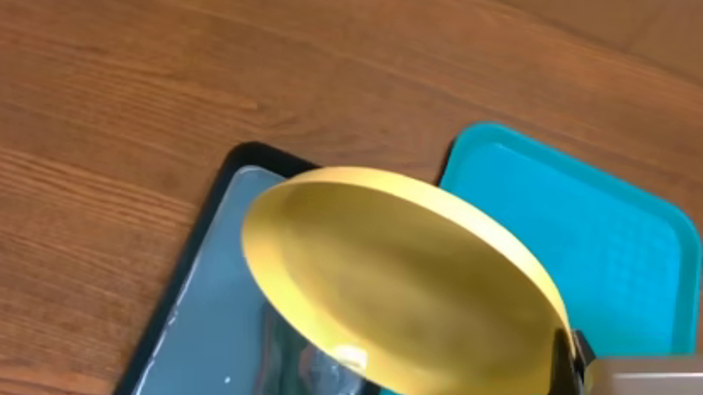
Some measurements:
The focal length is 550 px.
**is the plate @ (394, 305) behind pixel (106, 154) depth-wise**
nope

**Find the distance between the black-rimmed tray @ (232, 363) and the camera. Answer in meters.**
around 0.444 meters

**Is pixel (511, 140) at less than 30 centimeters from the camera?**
nope

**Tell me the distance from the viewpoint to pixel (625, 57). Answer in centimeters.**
around 69.2 centimeters

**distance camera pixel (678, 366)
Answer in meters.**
around 0.150 meters

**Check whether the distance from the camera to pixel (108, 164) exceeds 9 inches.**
yep

